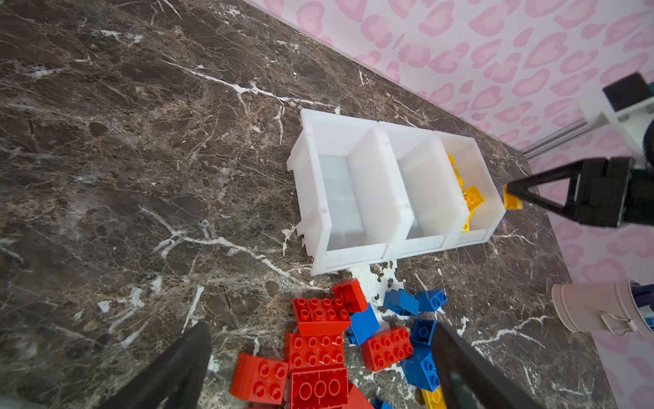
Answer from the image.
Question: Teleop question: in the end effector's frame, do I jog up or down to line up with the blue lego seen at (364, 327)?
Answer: down

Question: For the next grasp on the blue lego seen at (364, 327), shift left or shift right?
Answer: right

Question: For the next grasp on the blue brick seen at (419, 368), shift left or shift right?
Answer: right

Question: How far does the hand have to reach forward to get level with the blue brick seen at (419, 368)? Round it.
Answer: 10 cm

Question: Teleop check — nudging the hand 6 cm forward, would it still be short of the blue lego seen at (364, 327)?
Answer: yes

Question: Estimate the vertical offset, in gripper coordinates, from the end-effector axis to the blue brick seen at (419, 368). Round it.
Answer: 20 cm down

